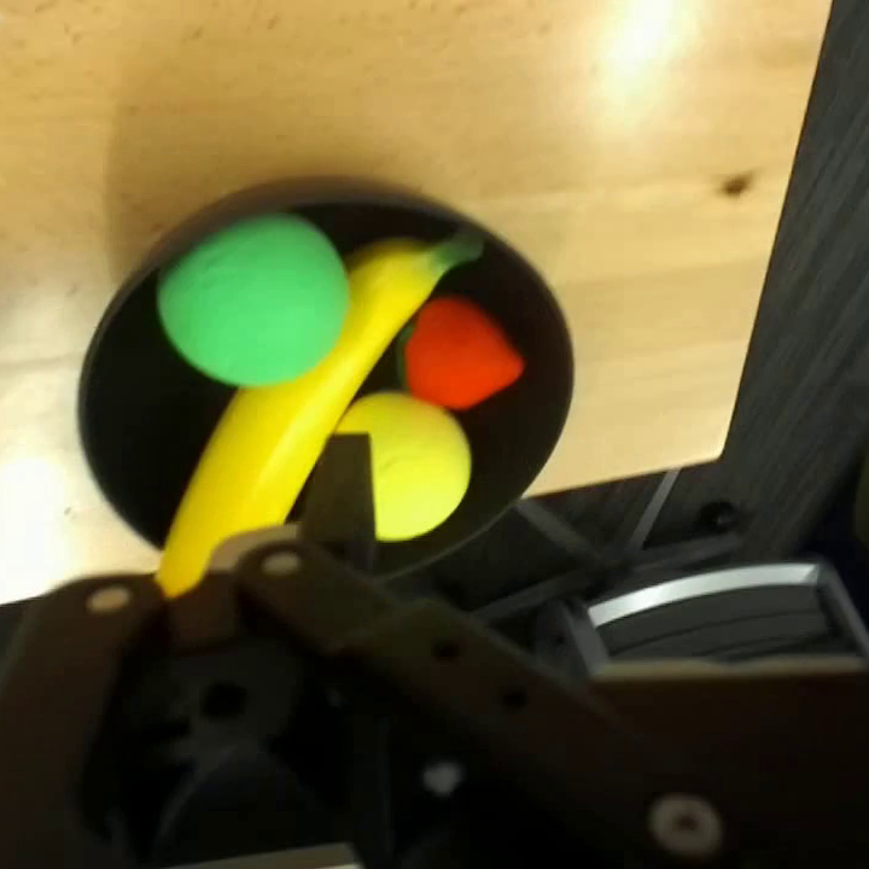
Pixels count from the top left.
To land on the matte green ball @ (255, 291), should the yellow ball @ (421, 460) move up or down on screen? Up.
The yellow ball @ (421, 460) stays put; if you carried the long yellow banana there, would you move it right or left across the image? Right.
What horizontal direction, left or right, takes the matte green ball @ (255, 291) to the yellow ball @ (421, 460) in this picture? Right.
Direction check: does moving the round black bowl @ (153, 402) to the yellow ball @ (421, 460) mean going left or right in the image? Right.
